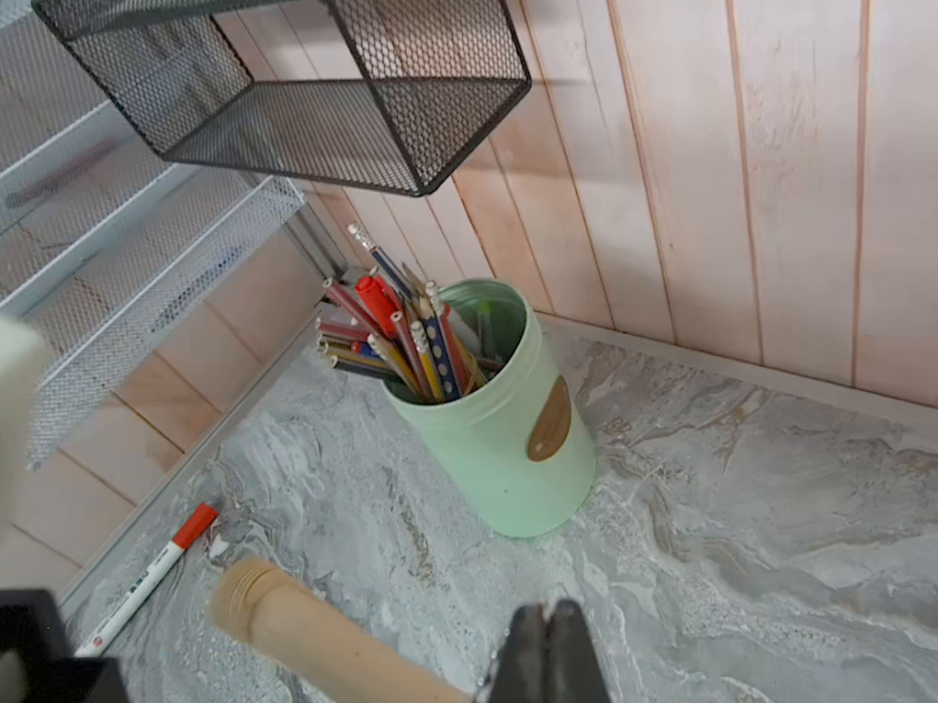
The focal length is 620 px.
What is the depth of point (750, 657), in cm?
36.6
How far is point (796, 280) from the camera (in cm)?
43.8
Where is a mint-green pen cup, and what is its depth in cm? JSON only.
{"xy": [509, 440], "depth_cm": 39.3}
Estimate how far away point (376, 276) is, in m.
0.34
